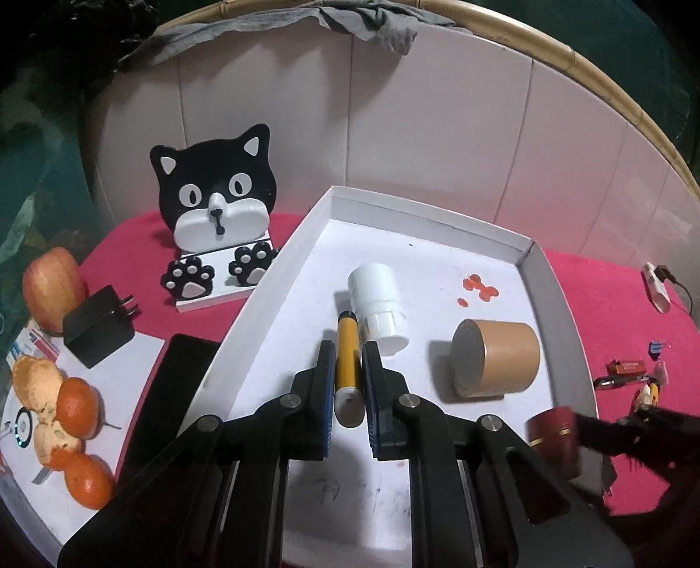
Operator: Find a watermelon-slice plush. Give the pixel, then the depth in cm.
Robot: Not in frame.
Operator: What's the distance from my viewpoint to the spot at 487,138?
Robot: 23.4 centimetres.
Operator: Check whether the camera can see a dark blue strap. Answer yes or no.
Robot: No.
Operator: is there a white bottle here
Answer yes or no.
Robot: Yes.
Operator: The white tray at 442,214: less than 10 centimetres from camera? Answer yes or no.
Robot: No.
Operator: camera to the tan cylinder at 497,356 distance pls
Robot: 13.6 centimetres.
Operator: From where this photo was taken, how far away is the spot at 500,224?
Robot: 30.5 centimetres.
